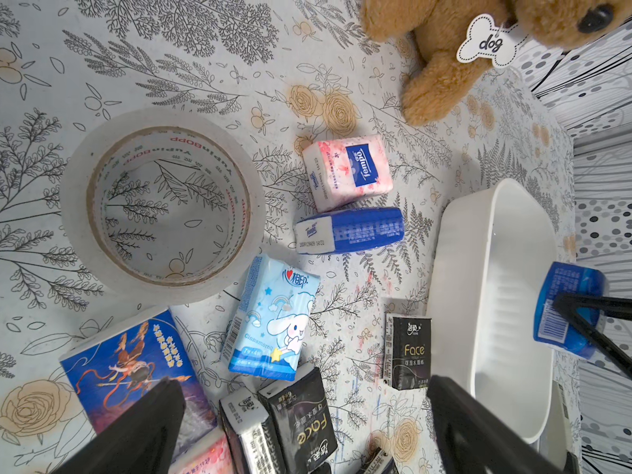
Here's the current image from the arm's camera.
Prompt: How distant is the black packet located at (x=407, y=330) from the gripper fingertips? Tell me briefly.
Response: 190 millimeters.

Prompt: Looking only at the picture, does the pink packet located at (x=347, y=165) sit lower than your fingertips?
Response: No.

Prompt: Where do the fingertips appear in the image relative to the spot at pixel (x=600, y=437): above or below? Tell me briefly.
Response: In the image, the fingertips are above the spot at pixel (x=600, y=437).

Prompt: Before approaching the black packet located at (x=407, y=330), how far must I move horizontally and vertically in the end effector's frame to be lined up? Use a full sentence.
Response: It's 101 millimeters to the right and 98 millimeters down in the gripper's frame.

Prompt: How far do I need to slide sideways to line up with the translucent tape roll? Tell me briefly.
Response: My estimate is 92 millimeters to the left.

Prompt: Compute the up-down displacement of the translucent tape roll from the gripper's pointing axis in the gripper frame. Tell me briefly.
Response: Around 33 millimeters up, I think.

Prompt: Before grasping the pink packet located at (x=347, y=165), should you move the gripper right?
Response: yes

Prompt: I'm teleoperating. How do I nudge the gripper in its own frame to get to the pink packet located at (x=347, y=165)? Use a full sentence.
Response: Go 39 millimeters to the right, 39 millimeters up and 161 millimeters forward.

